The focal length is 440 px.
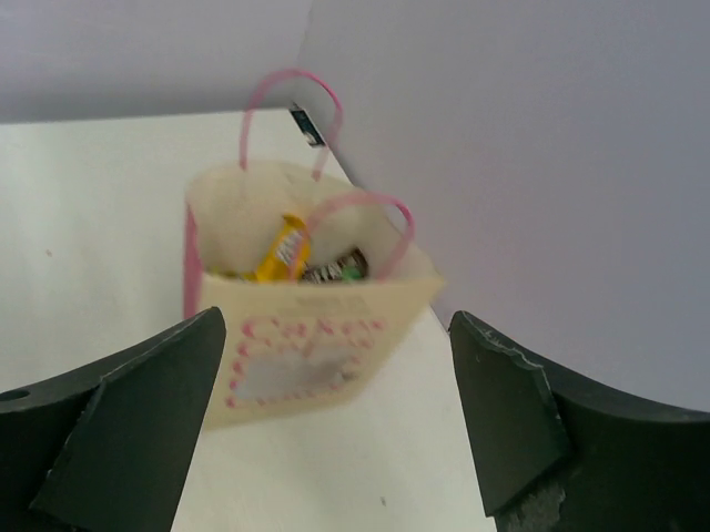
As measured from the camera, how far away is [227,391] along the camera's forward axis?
43.8 cm

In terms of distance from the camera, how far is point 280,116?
0.862 meters

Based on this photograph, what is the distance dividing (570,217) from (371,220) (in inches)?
8.96

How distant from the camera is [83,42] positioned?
64.7 centimetres

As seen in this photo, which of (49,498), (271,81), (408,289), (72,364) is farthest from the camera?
(271,81)

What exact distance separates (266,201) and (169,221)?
267 mm

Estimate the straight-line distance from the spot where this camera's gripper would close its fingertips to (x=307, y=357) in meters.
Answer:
0.282

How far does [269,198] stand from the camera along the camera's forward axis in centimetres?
45.3

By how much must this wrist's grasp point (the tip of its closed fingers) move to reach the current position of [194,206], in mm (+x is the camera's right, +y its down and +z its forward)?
(-134, -74, 228)

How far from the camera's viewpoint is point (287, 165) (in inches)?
17.13

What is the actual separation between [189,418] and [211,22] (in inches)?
30.34

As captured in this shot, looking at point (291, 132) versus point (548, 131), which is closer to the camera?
point (548, 131)

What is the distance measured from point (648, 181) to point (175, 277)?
568 mm

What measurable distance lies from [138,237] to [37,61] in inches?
12.32

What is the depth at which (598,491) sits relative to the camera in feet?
0.209

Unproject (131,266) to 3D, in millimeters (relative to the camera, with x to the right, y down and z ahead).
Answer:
(-304, -8, 586)

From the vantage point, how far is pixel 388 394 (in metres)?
0.605

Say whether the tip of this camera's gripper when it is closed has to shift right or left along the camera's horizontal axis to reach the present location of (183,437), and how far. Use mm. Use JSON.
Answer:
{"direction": "left", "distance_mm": 40}

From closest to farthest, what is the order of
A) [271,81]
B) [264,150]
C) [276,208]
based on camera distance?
[276,208] → [264,150] → [271,81]

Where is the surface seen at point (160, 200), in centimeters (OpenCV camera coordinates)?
(-29.8, -11.1, 66.1)

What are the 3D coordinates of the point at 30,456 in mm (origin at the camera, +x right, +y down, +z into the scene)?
(-46, 26, 61)

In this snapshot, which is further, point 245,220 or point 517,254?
point 517,254

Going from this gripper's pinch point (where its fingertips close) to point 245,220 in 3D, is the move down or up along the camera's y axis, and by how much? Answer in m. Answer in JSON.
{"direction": "up", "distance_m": 0.070}

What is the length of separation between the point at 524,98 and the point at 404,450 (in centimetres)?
45.9

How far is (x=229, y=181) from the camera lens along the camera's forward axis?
41.7 centimetres

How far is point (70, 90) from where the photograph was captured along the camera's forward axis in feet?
2.274

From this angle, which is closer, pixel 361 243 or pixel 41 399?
pixel 41 399
